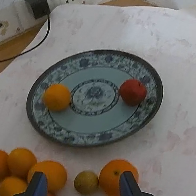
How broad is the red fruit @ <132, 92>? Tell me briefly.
About 0.031 meters, judging by the image.

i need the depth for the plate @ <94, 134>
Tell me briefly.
Looks like 0.224 meters.

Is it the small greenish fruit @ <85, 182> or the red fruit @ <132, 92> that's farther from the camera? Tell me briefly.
the red fruit

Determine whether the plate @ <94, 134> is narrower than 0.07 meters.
No

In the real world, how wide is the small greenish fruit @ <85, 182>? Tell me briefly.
Just about 0.023 meters.

